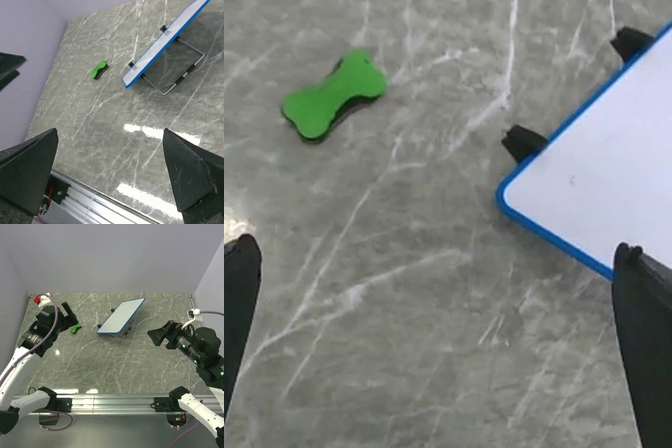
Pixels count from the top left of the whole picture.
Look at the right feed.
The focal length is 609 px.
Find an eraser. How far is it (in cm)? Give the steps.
Position in the image: (334, 95)
Opposite edges: (293, 126), (375, 65)
Size in the image = sqrt((375 - 293)^2 + (126 - 65)^2) = 102 px
Real size ≈ 7.3 cm
Distance from the camera = focal length * real size / size in the image = 609 * 7.3 / 102 = 43.6 cm
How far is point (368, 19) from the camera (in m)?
0.46
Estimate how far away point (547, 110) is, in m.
0.51
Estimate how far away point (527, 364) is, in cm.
45.6
